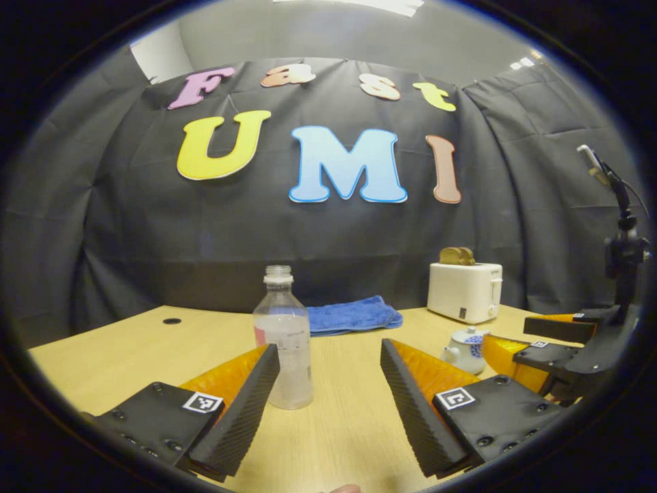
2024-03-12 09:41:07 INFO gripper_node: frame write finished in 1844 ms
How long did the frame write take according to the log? 1844 ms
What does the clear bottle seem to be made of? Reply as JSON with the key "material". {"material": "plastic"}
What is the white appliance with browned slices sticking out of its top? A toaster
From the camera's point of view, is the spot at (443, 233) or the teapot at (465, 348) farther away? spot at (443, 233)
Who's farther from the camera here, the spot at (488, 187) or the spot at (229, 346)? spot at (488, 187)
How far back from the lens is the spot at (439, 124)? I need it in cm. 76.2
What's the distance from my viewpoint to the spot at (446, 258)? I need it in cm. 61.1
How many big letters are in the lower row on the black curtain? Three letters
